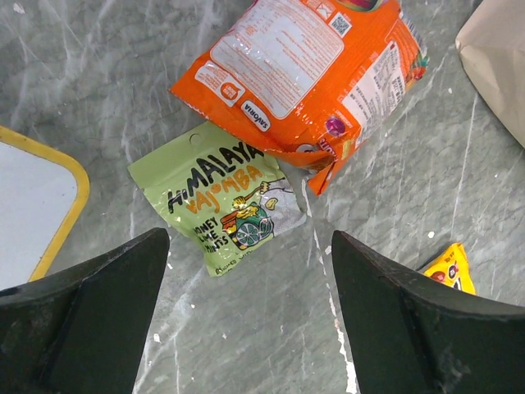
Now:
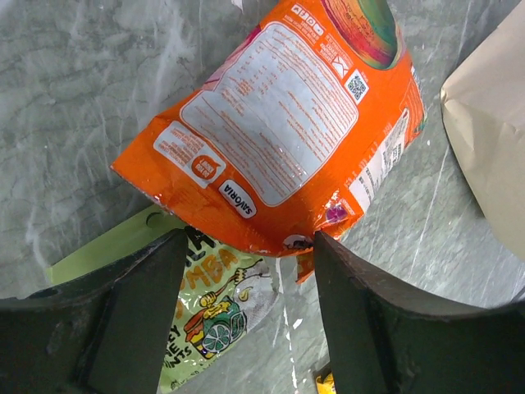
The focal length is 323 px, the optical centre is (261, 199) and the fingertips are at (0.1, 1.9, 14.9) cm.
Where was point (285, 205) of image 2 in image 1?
[290, 117]
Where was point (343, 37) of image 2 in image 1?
out of view
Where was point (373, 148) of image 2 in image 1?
[361, 71]
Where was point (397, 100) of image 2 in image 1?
[382, 35]
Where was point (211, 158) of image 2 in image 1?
[233, 84]
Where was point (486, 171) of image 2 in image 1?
[514, 106]
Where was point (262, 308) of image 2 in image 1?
[288, 220]
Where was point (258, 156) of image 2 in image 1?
[265, 79]
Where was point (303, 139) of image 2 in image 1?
[297, 63]
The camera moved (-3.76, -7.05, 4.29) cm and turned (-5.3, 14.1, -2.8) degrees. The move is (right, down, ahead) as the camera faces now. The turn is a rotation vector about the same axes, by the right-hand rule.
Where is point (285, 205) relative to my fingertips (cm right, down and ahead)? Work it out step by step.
Same point in image 1: (290, 117)
Lens distortion: small
With the camera's turn undone = (290, 117) rotated by (5.3, -14.1, 2.8) degrees = (215, 83)
Parallax in y = 83 − 205 = -122 px
Pixels from centre = 83 − 199 = -116 px
Depth = (focal length × move down − pixels from centre × move ahead) / parallax = (323 × (-7.05) − (-116) × 4.29) / (-122) = (-2277.15 − (-497.64)) / (-122) = -1779.51 / (-122) = 14.6 cm
Right of the camera = (x − centre x) × depth / focal length = (285 − 261) × 14.6 / 323 = 1.1 cm
Down from the camera = (y − centre y) × depth / focal length = (205 − 199) × 14.6 / 323 = 0.3 cm
Offset = (right, down, depth) − fingertips = (1.1, 0.3, 14.6) − (0.1, 1.9, 14.9) = (1.0, -1.6, -0.3) cm
Would the fingertips close on that exact spot? maybe
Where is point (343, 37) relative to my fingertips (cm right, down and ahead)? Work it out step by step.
Same point in image 1: out of view, so can't triangulate
Depth ≈ 14.2 cm
Right of the camera = (x − centre x) × depth / focal length = (343 − 261) × 14.2 / 323 = 3.6 cm
Down from the camera = (y − centre y) × depth / focal length = (37 − 199) × 14.2 / 323 = -7.1 cm
Offset = (right, down, depth) − fingertips = (3.6, -7.1, 14.2) − (0.1, 1.9, 14.9) = (3.5, -9.0, -0.7) cm
Would the fingertips close on that exact spot? no
